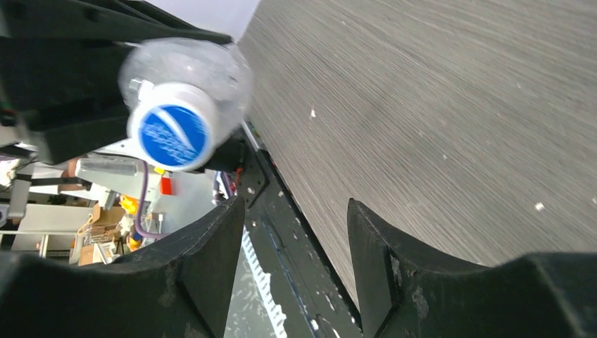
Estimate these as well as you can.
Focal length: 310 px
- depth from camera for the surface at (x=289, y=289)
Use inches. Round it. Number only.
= 15
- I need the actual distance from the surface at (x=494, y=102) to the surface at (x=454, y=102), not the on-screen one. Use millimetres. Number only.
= 33
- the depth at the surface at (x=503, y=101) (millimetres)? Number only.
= 247
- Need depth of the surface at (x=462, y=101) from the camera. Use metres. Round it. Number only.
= 0.27
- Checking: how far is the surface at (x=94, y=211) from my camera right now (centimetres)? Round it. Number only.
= 339
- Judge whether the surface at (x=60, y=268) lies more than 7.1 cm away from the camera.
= no
